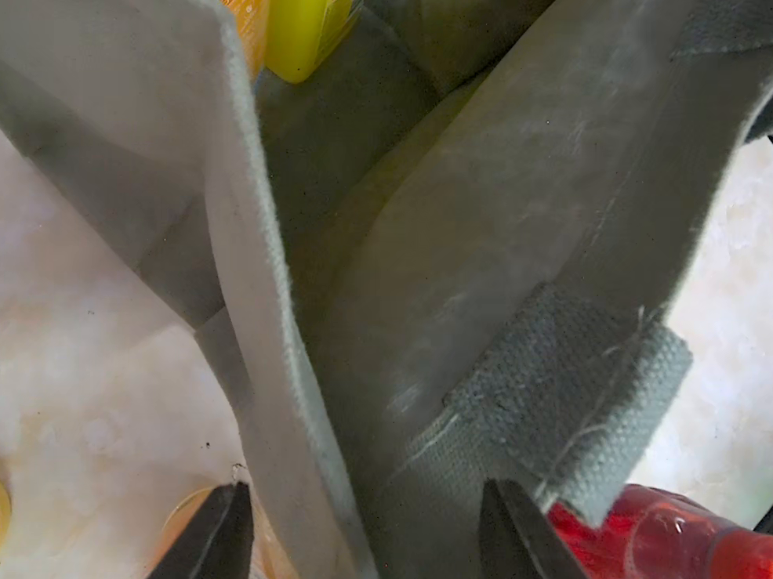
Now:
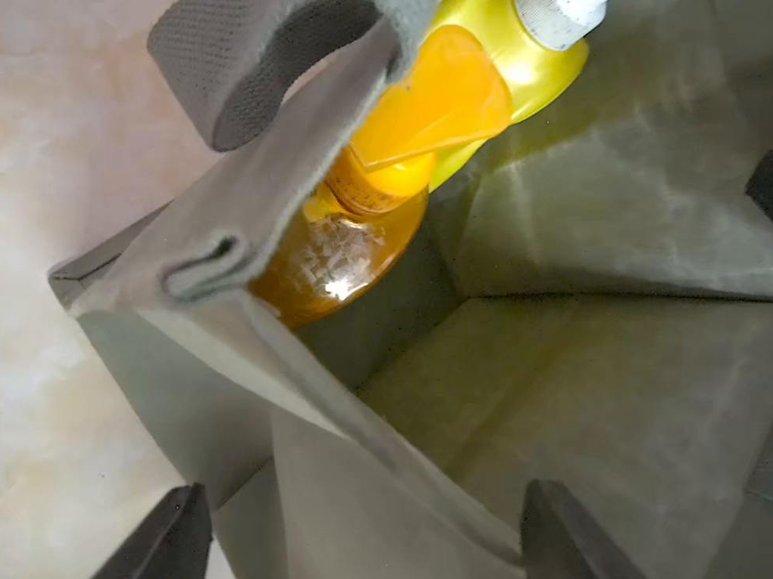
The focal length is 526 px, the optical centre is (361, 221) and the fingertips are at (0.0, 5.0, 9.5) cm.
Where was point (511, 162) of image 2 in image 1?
out of view
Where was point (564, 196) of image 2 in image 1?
out of view
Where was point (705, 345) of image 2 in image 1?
out of view
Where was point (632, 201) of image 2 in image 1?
out of view
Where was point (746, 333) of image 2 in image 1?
out of view
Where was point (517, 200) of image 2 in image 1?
out of view
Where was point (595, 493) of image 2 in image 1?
[511, 146]
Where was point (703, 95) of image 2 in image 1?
out of view
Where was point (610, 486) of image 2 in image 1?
[527, 132]
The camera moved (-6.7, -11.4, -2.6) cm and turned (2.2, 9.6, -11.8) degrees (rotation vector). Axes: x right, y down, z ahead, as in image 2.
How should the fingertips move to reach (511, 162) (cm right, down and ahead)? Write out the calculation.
Match in image 1: out of view, so can't triangulate
Depth ~ 31.6 cm
Right of the camera ~ 9.0 cm
Down from the camera ~ -3.3 cm
From the fingertips = (right, down, depth) - fingertips = (9.0, -3.3, 31.6) - (0.0, 5.0, 9.5) = (9.0, -8.3, 22.1) cm
Between the fingers? no
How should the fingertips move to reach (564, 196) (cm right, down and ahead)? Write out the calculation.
Match in image 1: out of view, so can't triangulate
Depth ~ 29.1 cm
Right of the camera = (x - centre x) * depth / focal length = (564 - 361) * 29.1 / 526 = 11.2 cm
Down from the camera = (y - centre y) * depth / focal length = (196 - 221) * 29.1 / 526 = -1.4 cm
From the fingertips = (right, down, depth) - fingertips = (11.2, -1.4, 29.1) - (0.0, 5.0, 9.5) = (11.2, -6.4, 19.6) cm
Between the fingers? no
